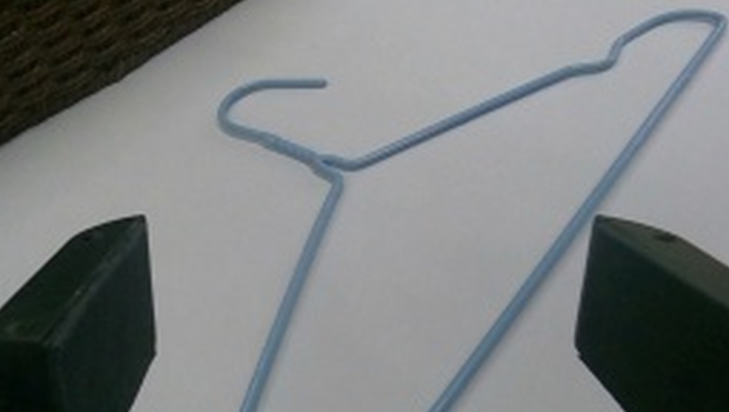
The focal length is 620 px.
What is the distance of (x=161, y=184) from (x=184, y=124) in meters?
0.049

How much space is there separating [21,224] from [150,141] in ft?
0.258

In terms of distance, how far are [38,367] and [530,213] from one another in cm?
22.9

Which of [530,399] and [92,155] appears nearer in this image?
[530,399]

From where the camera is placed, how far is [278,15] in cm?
41.2

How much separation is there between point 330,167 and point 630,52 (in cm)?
17.0

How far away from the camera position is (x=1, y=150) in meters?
0.340

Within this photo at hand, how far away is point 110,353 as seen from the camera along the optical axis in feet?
0.255

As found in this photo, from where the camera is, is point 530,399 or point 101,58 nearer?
point 530,399

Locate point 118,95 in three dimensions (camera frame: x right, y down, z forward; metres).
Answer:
(-0.149, -0.067, 0.367)

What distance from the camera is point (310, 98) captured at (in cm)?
34.3

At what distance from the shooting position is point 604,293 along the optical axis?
0.098m

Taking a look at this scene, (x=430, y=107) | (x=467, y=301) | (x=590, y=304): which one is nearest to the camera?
(x=590, y=304)

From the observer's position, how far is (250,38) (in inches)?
15.56

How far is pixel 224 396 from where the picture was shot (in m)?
0.218

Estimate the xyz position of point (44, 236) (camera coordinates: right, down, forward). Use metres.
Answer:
(-0.155, 0.014, 0.287)

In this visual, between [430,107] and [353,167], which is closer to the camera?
[353,167]

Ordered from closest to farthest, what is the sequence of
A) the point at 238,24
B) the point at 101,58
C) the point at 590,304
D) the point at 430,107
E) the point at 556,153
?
the point at 590,304
the point at 556,153
the point at 430,107
the point at 101,58
the point at 238,24

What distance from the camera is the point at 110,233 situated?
0.293ft

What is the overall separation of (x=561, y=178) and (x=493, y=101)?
6.0 cm

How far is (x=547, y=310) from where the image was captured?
0.757ft

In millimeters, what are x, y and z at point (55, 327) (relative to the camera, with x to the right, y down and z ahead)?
(-34, 13, 65)

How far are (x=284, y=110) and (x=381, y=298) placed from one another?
139mm
